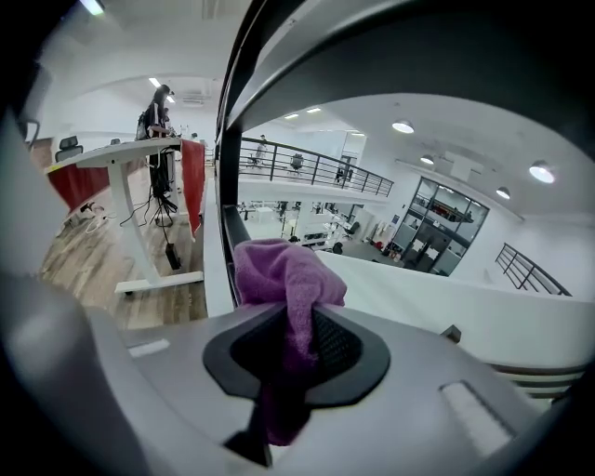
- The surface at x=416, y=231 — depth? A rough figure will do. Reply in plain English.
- The surface at x=416, y=231 is at a depth of 571 centimeters.
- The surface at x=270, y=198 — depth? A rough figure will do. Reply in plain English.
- The surface at x=270, y=198 is at a depth of 315 centimeters.
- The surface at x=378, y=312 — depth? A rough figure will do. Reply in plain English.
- The surface at x=378, y=312 is at a depth of 147 centimeters.
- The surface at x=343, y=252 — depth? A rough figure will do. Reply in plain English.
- The surface at x=343, y=252 is at a depth of 635 centimeters.
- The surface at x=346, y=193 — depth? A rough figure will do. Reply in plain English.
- The surface at x=346, y=193 is at a depth of 442 centimeters.
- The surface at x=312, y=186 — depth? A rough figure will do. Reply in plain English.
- The surface at x=312, y=186 is at a depth of 356 centimeters.
